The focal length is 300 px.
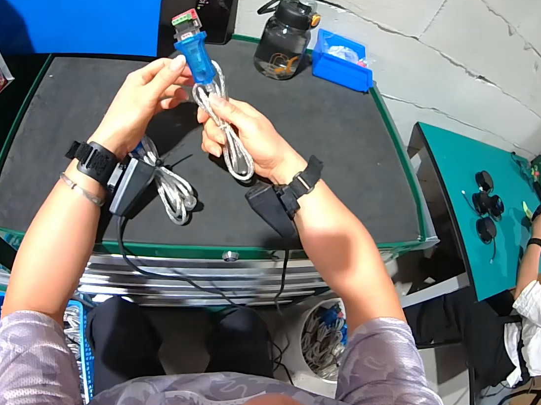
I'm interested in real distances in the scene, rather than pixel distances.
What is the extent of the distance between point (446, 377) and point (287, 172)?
1.713 m

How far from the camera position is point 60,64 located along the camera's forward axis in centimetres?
42.7

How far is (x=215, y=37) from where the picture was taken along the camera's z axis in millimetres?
556

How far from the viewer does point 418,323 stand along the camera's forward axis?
4.287 feet

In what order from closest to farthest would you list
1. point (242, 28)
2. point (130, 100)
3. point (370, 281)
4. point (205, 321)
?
point (130, 100) < point (370, 281) < point (242, 28) < point (205, 321)

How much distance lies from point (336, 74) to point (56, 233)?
0.569 m

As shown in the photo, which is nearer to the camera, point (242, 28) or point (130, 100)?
point (130, 100)

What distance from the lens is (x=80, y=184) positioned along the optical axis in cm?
27.6

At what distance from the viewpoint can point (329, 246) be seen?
369 millimetres

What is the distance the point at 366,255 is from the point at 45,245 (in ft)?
1.202

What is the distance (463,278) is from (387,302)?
603mm

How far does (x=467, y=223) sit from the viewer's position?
759 mm

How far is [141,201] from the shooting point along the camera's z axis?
346mm

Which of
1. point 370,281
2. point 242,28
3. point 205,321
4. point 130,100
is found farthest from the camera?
point 205,321

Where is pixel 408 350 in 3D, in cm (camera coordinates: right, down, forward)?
(16.3, 17.5, 30.0)

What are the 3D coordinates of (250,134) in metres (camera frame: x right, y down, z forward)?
(-0.022, -0.077, 0.336)

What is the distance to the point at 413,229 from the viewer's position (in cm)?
48.8

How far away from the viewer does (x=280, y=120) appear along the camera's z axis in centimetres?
53.9

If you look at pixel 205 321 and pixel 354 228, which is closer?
pixel 354 228

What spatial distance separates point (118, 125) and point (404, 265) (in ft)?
5.610

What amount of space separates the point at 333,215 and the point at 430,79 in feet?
2.188

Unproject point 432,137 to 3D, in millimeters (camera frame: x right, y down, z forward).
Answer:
(544, -206, 893)

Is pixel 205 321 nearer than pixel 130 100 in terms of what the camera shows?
No
